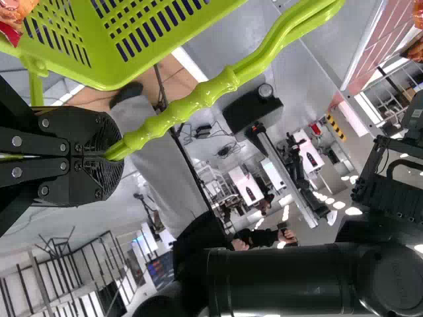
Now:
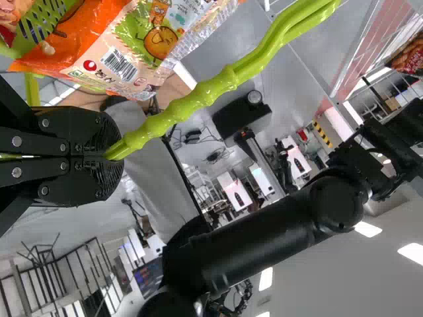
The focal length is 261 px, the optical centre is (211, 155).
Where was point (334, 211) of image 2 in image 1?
moved
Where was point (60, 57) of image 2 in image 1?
moved
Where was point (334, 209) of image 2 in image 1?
moved
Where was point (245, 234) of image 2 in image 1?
moved
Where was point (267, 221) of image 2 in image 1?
moved
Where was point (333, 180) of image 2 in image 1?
moved
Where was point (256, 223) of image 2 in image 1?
moved
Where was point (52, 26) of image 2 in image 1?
moved
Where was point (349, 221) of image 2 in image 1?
moved
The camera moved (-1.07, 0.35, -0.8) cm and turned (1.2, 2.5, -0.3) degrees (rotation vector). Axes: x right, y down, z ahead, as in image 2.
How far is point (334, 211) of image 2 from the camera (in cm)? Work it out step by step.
Same point in image 1: it moved, so can't triangulate
Estimated depth ≈ 33.7 cm
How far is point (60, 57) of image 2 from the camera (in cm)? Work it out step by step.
Same point in image 1: it moved, so can't triangulate
Estimated depth ≈ 25.8 cm
